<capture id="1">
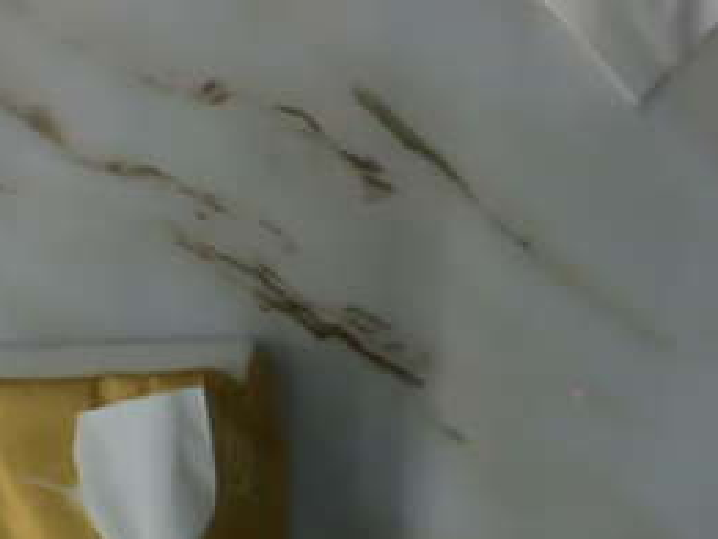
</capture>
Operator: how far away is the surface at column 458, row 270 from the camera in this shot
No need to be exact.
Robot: 38 centimetres
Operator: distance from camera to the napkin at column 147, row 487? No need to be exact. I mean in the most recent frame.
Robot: 29 centimetres
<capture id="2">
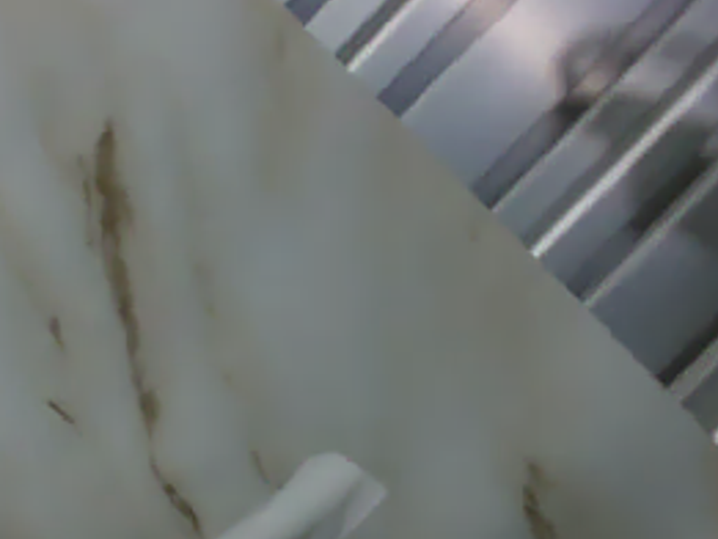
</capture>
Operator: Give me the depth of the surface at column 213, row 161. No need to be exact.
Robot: 37 centimetres
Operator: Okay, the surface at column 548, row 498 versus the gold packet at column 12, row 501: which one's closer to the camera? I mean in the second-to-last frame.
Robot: The gold packet at column 12, row 501
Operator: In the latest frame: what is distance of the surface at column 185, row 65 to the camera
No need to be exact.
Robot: 37 centimetres
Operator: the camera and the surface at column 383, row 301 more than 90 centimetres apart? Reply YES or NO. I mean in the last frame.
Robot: NO
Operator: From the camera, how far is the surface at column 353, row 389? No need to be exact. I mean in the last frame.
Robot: 38 centimetres
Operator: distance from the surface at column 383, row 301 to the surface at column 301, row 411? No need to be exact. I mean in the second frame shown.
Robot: 4 centimetres
